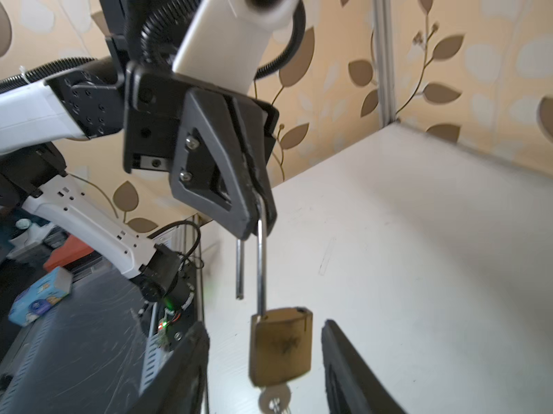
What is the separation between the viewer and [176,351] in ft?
0.260

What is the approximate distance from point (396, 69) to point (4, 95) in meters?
0.848

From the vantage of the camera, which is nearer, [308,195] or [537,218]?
[537,218]

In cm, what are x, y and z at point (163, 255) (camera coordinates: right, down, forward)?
(-23.0, 9.2, 46.3)

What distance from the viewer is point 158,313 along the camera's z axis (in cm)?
50.7

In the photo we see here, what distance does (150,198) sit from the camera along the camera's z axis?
0.713 meters

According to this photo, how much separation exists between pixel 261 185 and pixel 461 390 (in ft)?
1.195

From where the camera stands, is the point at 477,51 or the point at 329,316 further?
the point at 477,51

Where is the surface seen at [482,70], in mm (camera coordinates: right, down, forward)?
(428, -269, 500)

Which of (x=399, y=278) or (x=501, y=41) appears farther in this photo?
(x=501, y=41)

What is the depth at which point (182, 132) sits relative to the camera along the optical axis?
0.134 metres

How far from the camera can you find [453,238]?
433mm

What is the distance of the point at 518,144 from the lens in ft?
1.645

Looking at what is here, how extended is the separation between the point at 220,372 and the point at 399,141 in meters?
0.699

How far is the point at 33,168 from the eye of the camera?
0.324 metres

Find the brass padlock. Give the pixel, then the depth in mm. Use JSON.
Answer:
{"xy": [280, 347], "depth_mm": 98}

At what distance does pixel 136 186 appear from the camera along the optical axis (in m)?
0.681

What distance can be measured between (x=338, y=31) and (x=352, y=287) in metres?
0.636
